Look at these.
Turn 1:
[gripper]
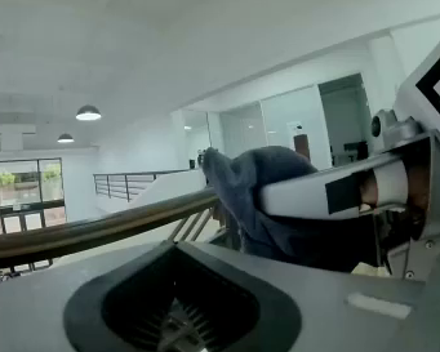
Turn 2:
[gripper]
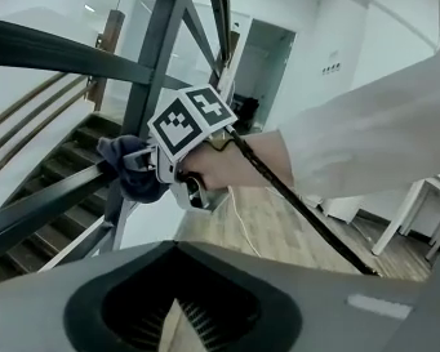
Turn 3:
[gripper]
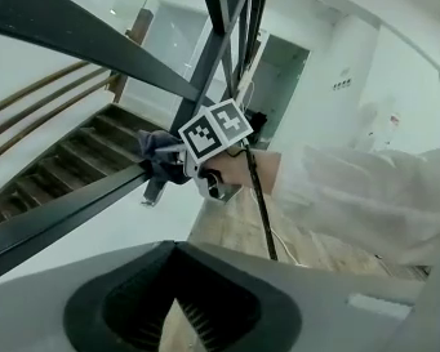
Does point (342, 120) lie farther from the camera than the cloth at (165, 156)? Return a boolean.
True
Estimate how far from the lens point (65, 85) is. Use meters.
1.30 metres
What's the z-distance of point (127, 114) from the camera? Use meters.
1.95 metres
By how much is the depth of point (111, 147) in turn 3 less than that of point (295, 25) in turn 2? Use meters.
1.29 metres
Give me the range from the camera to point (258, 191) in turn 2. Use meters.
1.68 metres
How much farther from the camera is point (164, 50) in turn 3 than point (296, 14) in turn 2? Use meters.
0.69 metres
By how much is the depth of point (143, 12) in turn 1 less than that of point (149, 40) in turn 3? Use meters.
1.18 metres
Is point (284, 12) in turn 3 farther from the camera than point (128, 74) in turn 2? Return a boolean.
True
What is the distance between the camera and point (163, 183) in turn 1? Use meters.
2.39 metres
